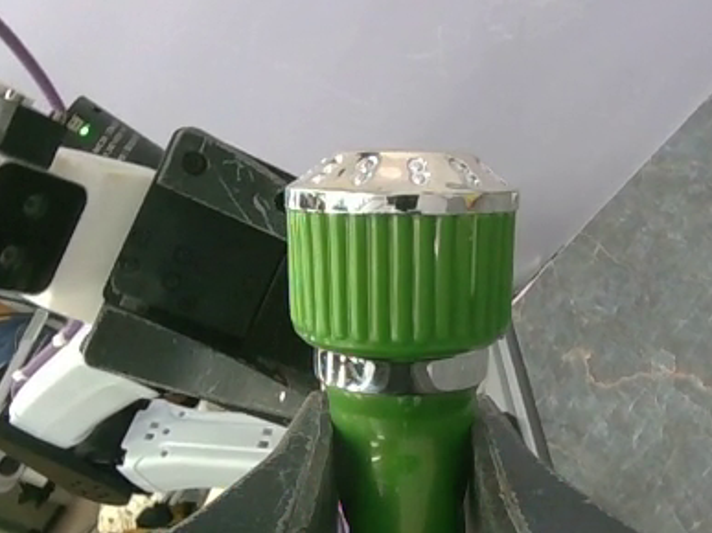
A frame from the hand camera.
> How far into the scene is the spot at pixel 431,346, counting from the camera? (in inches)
Roughly 3.8 in from the viewpoint.
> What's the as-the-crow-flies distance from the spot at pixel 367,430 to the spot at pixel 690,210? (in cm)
That's roughly 52.5 cm.
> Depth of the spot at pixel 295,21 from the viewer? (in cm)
Its depth is about 66.5 cm.
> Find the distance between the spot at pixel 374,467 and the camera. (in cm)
Roughly 10.5 cm.
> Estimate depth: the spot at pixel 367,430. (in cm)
Depth: 10.5 cm.
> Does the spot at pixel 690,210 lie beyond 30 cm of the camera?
yes
